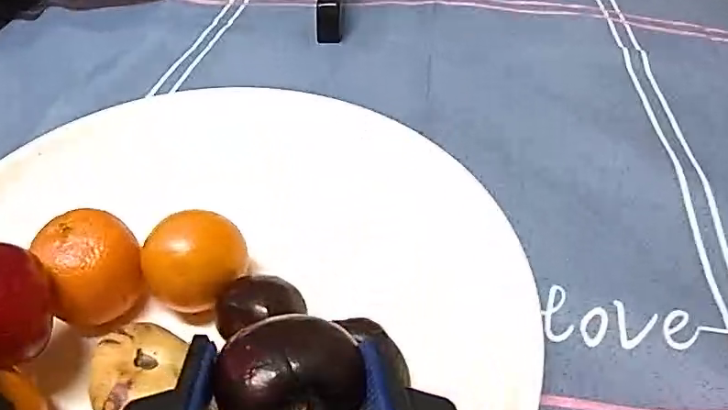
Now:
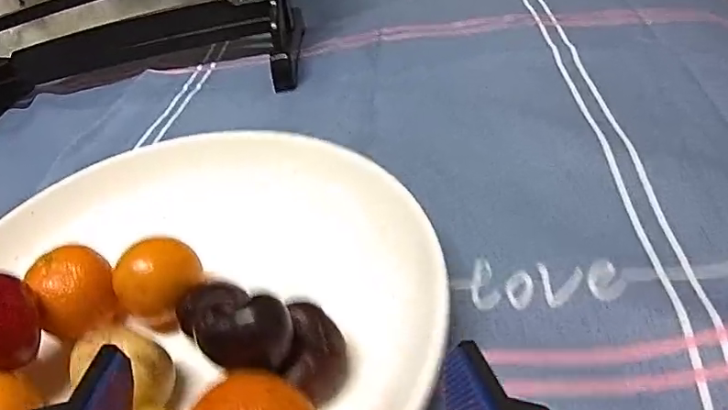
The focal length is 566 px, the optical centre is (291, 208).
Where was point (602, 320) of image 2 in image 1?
[673, 374]
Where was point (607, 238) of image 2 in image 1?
[680, 280]
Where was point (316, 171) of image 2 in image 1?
[382, 154]
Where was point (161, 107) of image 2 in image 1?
[189, 41]
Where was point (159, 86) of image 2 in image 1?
[187, 16]
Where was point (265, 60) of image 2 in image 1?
[309, 4]
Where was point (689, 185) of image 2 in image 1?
out of view
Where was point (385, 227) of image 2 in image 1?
[463, 236]
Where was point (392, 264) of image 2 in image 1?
[469, 283]
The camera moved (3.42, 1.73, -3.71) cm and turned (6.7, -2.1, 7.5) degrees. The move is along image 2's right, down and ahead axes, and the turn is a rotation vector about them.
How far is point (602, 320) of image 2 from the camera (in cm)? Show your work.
In image 1: (673, 374)
Lens distortion: too large to triangulate
Depth ≈ 18.9 cm
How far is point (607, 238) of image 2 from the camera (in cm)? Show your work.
In image 1: (680, 280)
Lens distortion: too large to triangulate
Depth ≈ 22.1 cm
